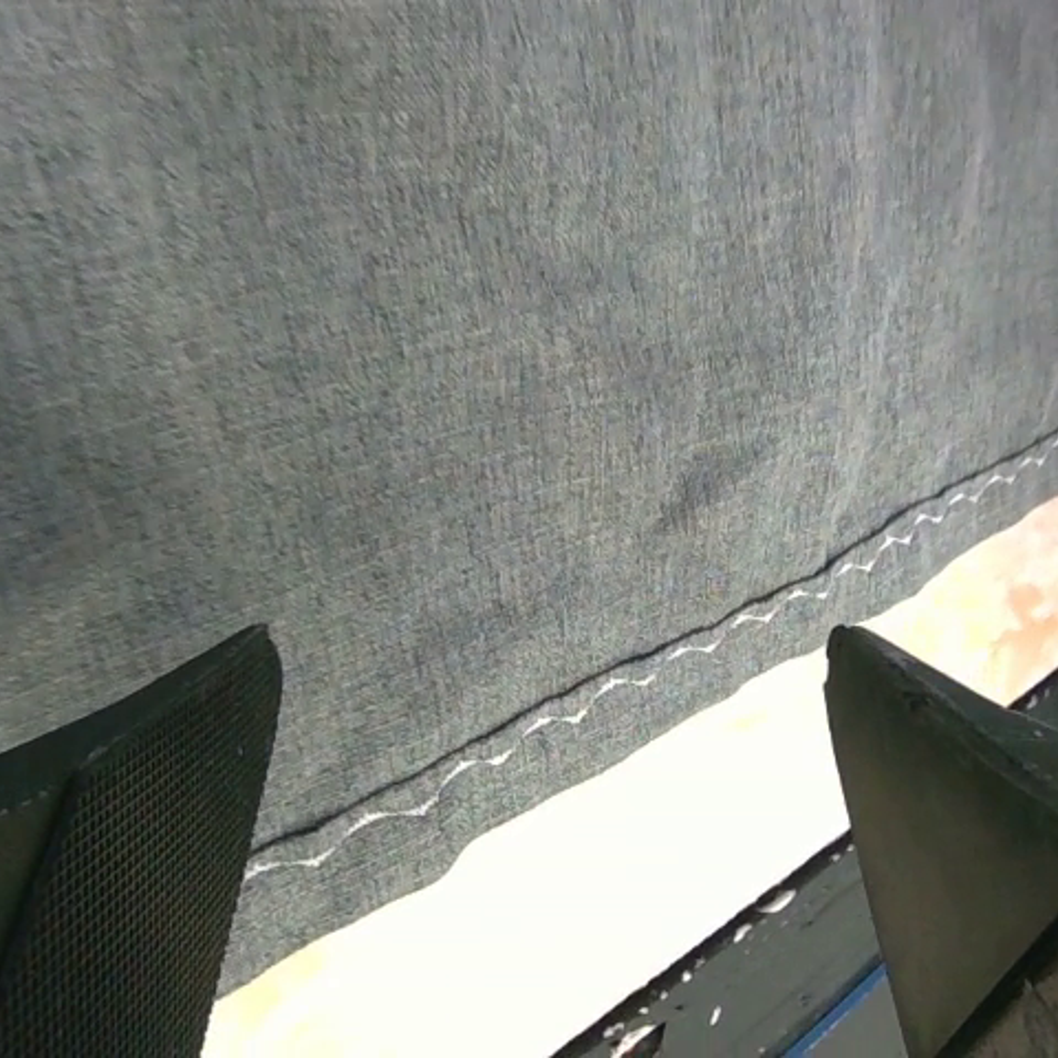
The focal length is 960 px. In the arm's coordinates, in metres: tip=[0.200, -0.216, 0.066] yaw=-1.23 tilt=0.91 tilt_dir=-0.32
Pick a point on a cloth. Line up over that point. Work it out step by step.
Cloth: pixel (494, 340)
Where the gripper would land: (388, 586)
Gap right in the picture ≈ 0.024 m
Gap up in the picture ≈ 0.048 m
Picture right, in the arm's axes = (cos(yaw), sin(yaw)) = (cos(-1.23), sin(-1.23)) = (0.334, -0.942)
Picture up, in the arm's axes = (-sin(yaw), cos(yaw)) = (0.942, 0.334)
Move = gap right × picture right + gap up × picture up = 0.024 × (0.334, -0.942) + 0.048 × (0.942, 0.334) = (0.053, -0.007) m
Target = tip + move = (0.200, -0.216) + (0.053, -0.007) = (0.253, -0.223) m
Distance to move = √(0.053² + (-0.007)²) = 0.053 m
Lined up before moving (within 0.02 m)? 0.053 ≥ 0.02, so no
